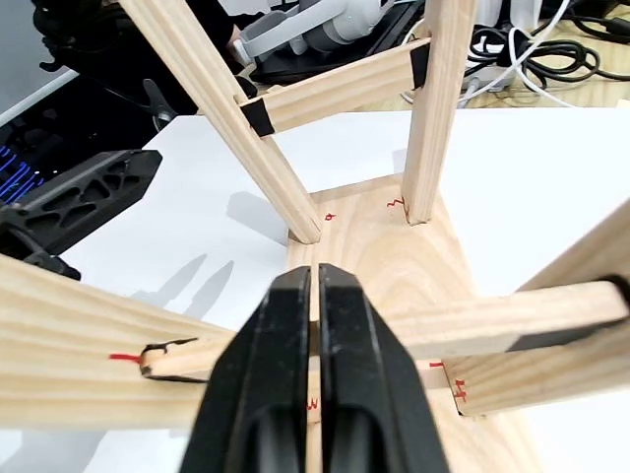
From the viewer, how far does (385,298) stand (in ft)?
0.680

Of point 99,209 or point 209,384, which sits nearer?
point 209,384

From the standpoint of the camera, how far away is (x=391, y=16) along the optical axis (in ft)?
1.516

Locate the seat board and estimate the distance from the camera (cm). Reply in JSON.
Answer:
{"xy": [384, 247], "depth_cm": 23.3}

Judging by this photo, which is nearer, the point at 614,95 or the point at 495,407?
the point at 495,407

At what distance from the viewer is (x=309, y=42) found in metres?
0.473

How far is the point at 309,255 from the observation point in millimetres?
254

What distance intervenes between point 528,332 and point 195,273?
0.907 ft

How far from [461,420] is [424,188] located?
5.84 inches

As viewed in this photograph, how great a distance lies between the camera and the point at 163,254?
0.321m

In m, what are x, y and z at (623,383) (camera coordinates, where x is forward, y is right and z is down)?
(0.080, 0.084, 0.035)

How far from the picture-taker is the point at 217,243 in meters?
0.306

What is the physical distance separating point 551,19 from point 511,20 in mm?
41

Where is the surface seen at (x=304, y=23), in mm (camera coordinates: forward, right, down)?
(442, -15, -340)

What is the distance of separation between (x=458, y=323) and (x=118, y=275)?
350mm

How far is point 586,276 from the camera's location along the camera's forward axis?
83mm

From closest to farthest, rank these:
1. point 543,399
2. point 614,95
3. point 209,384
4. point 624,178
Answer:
point 209,384 < point 543,399 < point 624,178 < point 614,95

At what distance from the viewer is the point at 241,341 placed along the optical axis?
2.61 inches
